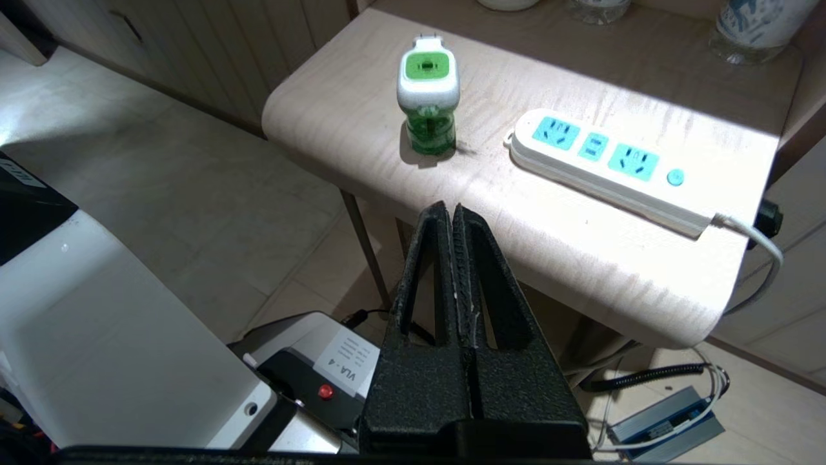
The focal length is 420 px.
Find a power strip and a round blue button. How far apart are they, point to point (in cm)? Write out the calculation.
Power strip: pixel (646, 179), depth ≈ 32.0 cm
Round blue button: pixel (675, 176), depth ≈ 31.6 cm
Offset across the image ≈ 2.0 cm
Depth offset = 32.0 - 31.6 = 0.4 cm
Straight-line distance = sqrt(offset across the image^2 + depth offset^2) = sqrt(2.0^2 + 0.4^2) = 2.0 cm
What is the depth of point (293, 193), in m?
1.313
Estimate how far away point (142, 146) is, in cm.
149.0
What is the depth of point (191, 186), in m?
1.365
